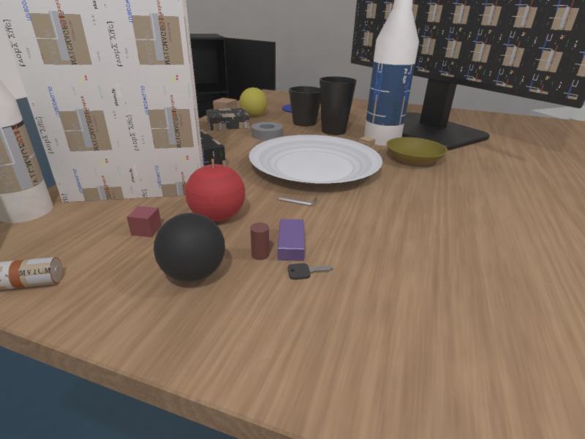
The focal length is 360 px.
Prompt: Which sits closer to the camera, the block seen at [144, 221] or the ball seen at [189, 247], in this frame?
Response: ball

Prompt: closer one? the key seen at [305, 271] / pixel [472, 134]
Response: key seen at [305, 271]

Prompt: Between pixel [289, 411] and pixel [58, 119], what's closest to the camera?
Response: pixel [289, 411]

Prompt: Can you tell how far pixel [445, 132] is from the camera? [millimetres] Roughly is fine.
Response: 778

